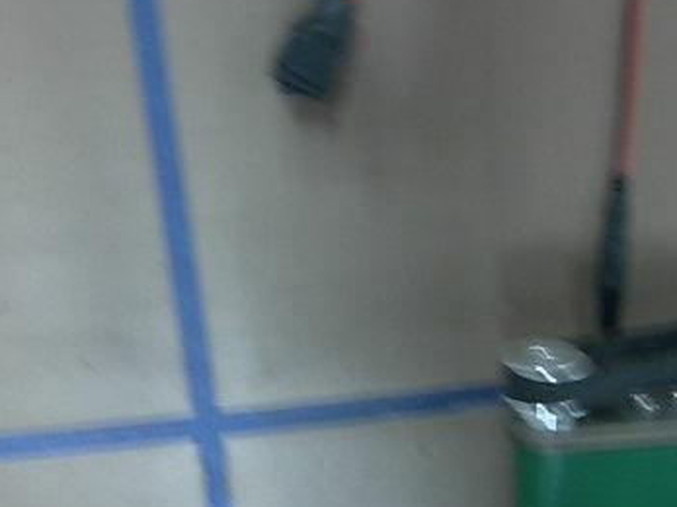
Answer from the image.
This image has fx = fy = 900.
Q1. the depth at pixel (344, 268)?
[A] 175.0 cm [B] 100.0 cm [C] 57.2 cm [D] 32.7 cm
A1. D

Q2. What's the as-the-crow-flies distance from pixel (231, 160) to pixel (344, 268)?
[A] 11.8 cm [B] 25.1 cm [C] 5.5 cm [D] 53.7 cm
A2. C

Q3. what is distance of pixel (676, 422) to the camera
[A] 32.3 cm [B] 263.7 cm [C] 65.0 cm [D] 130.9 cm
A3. A

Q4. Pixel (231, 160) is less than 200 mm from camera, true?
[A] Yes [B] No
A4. B

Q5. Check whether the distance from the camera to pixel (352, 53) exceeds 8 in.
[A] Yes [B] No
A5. A

